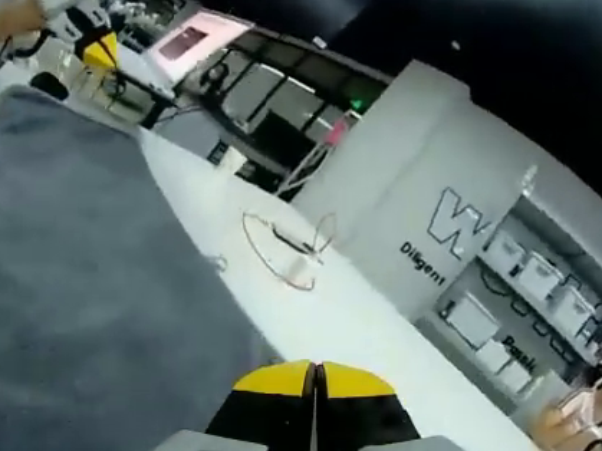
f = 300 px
Need depth of the spot at pixel (378, 160) from the camera.
[A] 4.2 feet
[B] 19.6 feet
[C] 9.1 feet
[D] 42.5 feet
C
Could you estimate how far the spot at pixel (94, 131) is from the camera?
[A] 0.7 feet
[B] 1.5 feet
[C] 0.2 feet
[D] 0.3 feet
B
Which is further into the scene, the spot at pixel (443, 263) or the spot at pixel (381, 82)?
[A] the spot at pixel (443, 263)
[B] the spot at pixel (381, 82)
B
Do you think the spot at pixel (322, 19) or the spot at pixel (558, 208) is closer to the camera?
[A] the spot at pixel (322, 19)
[B] the spot at pixel (558, 208)
A
Judging from the image, how far is the spot at pixel (443, 263) from the spot at pixel (558, 208)?
[A] 2.8 feet
[B] 5.8 feet
[C] 4.0 feet
C
What's the distance from my viewpoint to the spot at pixel (336, 174)?
[A] 2.4 feet
[B] 9.5 feet
[C] 18.9 feet
[D] 4.8 feet
B
